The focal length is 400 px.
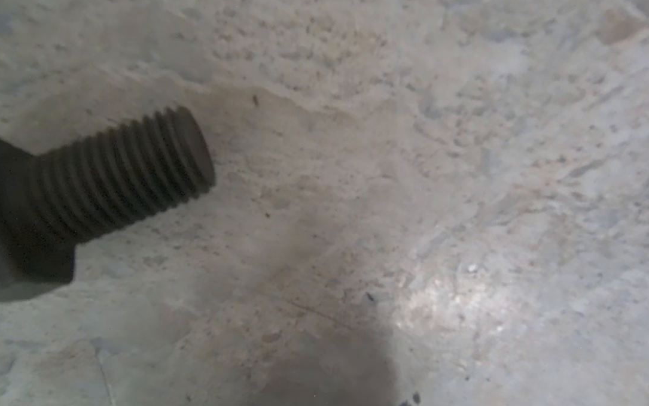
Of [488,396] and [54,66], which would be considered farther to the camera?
[488,396]

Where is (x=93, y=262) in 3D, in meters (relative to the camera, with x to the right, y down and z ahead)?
(-0.049, 0.012, 0.083)

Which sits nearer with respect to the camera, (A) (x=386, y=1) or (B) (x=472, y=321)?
(A) (x=386, y=1)

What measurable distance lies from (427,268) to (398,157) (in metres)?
0.03

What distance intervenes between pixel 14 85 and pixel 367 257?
0.243ft

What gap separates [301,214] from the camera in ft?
0.27

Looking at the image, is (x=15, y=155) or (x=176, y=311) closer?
(x=15, y=155)

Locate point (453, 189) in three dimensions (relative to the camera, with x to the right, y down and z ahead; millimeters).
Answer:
(26, -2, 83)

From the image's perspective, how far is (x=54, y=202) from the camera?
0.06 metres

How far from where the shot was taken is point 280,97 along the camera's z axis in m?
0.07

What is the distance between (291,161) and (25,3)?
5.2cm

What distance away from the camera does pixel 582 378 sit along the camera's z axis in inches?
3.91

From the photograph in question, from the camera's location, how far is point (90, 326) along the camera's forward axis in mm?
88

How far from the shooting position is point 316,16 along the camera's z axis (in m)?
0.07

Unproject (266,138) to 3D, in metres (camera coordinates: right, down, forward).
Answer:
(-0.011, -0.012, 0.078)

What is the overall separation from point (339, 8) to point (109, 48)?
0.04 metres

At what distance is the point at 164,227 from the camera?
0.269 ft

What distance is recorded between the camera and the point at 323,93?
0.08 metres

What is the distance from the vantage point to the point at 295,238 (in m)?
0.08

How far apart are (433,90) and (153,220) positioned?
6.1cm
